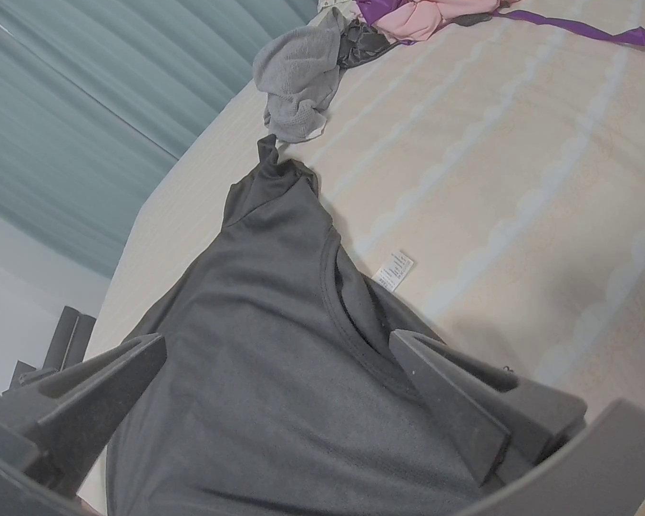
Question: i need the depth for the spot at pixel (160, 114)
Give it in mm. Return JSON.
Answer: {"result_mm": 1152}

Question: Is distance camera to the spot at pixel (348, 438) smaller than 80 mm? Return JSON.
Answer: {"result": false}

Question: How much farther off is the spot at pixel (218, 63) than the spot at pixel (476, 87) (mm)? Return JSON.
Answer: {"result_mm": 867}

